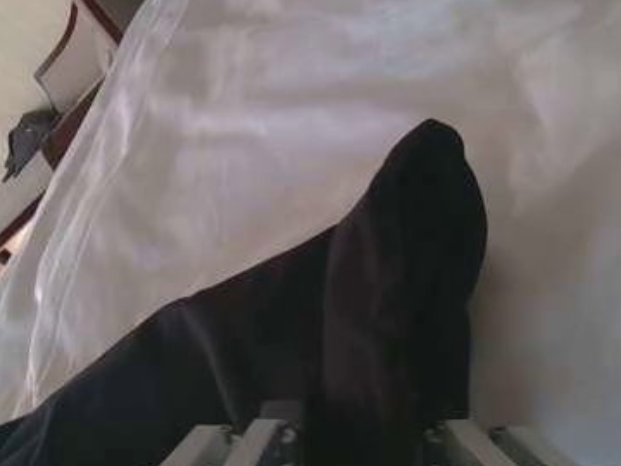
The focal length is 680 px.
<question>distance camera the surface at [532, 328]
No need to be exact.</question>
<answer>205 mm.</answer>
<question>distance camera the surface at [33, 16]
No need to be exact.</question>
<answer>3682 mm.</answer>
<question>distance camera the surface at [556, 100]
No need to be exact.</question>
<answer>272 mm.</answer>
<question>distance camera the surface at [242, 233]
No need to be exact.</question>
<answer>420 mm.</answer>
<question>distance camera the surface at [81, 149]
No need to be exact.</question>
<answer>1016 mm.</answer>
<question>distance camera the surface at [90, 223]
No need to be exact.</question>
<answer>626 mm.</answer>
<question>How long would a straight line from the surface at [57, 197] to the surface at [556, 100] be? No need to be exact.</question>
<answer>757 mm.</answer>
